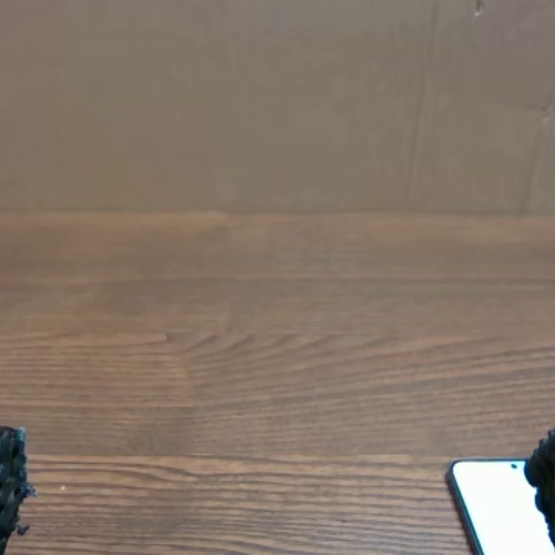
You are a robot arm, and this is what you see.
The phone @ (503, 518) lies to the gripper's right.
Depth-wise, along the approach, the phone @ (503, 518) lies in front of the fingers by 107 millimetres.
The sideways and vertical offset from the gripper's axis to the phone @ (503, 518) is 124 millimetres right and 154 millimetres down.
